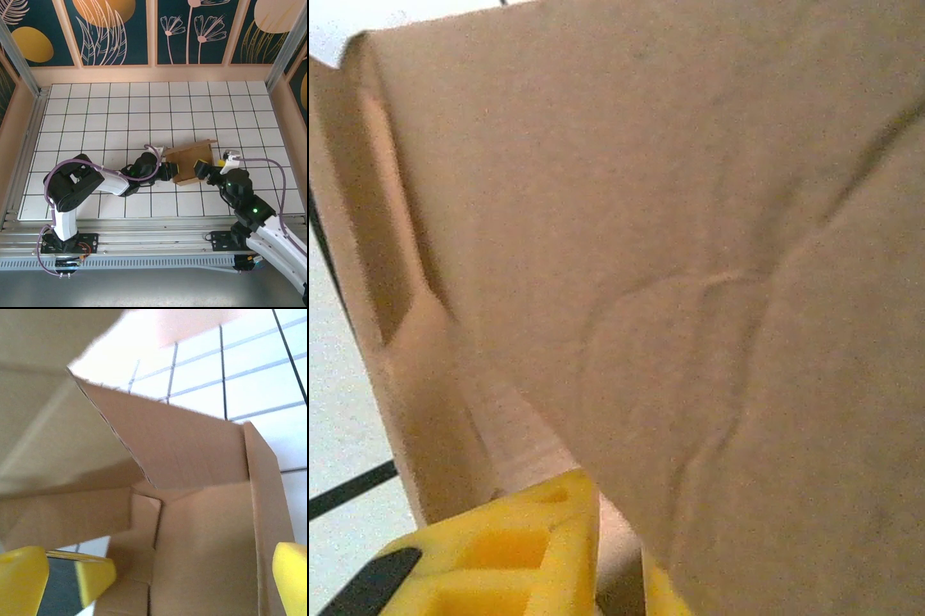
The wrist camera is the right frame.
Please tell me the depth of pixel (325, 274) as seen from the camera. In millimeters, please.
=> 119 millimeters
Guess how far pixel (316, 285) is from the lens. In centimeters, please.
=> 11.7 centimeters
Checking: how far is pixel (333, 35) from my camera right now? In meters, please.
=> 0.140 meters
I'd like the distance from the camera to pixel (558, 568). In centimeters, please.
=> 6.0 centimeters
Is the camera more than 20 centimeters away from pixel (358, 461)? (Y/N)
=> N
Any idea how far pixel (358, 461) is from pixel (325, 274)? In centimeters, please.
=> 4.5 centimeters
